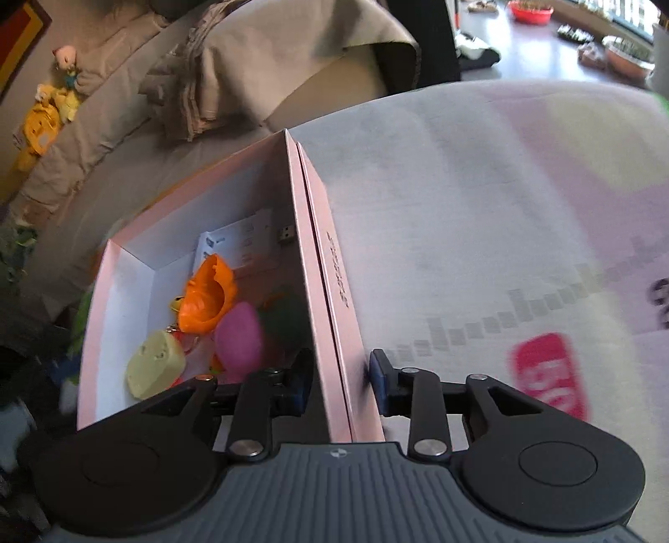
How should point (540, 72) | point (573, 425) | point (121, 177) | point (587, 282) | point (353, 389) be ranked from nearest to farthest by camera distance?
point (573, 425)
point (353, 389)
point (587, 282)
point (121, 177)
point (540, 72)

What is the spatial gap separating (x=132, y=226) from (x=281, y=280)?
0.130m

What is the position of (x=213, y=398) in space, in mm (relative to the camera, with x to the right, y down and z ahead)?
(-35, 33, 79)

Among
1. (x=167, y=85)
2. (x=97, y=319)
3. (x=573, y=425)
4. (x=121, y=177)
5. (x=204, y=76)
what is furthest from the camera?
(x=121, y=177)

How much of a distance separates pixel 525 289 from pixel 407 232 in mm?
83

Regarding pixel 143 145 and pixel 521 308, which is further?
pixel 143 145

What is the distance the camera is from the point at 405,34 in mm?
350

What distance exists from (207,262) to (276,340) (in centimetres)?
8.0

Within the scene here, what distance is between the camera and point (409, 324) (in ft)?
0.556

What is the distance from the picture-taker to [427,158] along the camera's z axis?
8.53 inches

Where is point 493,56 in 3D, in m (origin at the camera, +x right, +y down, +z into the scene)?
(0.762, -1.115, 1.097)

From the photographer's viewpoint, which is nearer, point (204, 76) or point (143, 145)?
point (204, 76)

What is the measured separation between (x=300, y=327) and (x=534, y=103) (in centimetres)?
25.9

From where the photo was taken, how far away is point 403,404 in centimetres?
9.3

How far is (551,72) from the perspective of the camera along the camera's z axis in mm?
1004

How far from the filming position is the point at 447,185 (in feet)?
0.657

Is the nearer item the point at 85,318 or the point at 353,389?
the point at 353,389

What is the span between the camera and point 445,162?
209 mm

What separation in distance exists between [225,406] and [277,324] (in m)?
0.077

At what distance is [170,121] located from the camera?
0.530 meters

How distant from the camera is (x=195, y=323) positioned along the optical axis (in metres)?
0.184

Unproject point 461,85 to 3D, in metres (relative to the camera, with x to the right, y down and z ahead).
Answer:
(0.118, -0.188, 0.238)

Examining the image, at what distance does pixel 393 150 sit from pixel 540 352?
0.600ft
